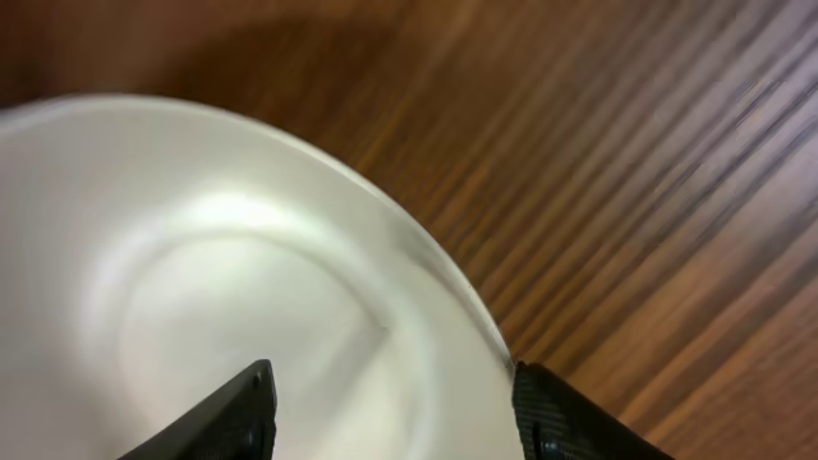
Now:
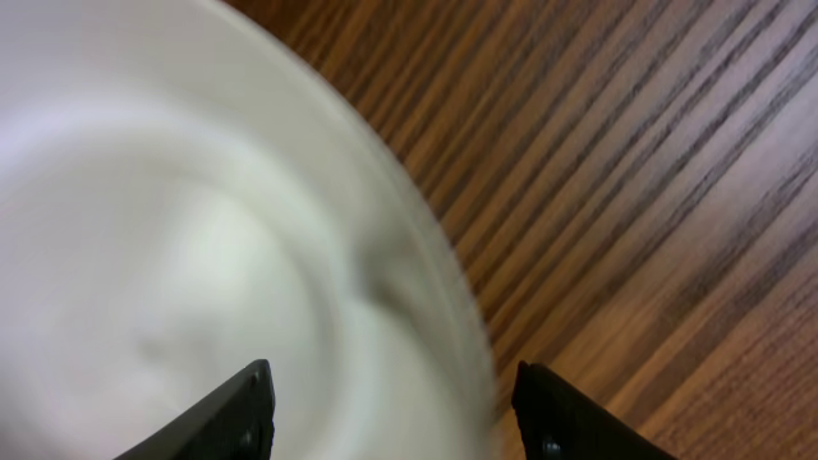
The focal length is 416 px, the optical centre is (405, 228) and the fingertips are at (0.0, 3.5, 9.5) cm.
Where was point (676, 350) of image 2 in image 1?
[698, 354]
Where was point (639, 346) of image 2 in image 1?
[663, 349]
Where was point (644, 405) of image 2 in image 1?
[666, 402]
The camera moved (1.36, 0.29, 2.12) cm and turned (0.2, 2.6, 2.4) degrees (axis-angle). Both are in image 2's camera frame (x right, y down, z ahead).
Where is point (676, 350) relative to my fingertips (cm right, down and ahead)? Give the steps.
Same point in image 1: (698, 354)
Lens distortion: small
Without the rotation = (698, 354) rotated by (-0.2, -2.6, -2.4) degrees = (676, 340)
Parallax in y = 340 − 350 = -10 px
Pixels from centre = 340 − 228 = 112 px
Depth = (focal length × move down − pixels from centre × move ahead) / parallax = (416 × 0.29 − 112 × 2.12) / (-10) = (120.64 − 237.44) / (-10) = -116.8 / (-10) = 11.7 cm
Right of the camera ≈ 7.8 cm
Down from the camera ≈ 3.5 cm
Offset = (right, down, depth) − fingertips = (7.8, 3.5, 11.7) − (0.0, 3.5, 9.5) = (7.8, 0.0, 2.2) cm
Between the fingers? no
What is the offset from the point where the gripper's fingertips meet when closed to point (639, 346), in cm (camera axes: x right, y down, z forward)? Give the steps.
Same point in image 1: (663, 349)
Lens distortion: small
Without the rotation = (663, 349) rotated by (-0.2, -2.6, -2.4) degrees = (642, 337)
Parallax in y = 337 − 346 = -9 px, too small to triangulate
Estimated depth ≈ 12.3 cm
Right of the camera = (x − centre x) × depth / focal length = (639 − 405) × 12.3 / 416 = 6.9 cm
Down from the camera = (y − centre y) × depth / focal length = (346 − 228) × 12.3 / 416 = 3.5 cm
Offset = (right, down, depth) − fingertips = (6.9, 3.5, 12.3) − (0.0, 3.5, 9.5) = (6.9, 0.0, 2.8) cm
Between the fingers? no
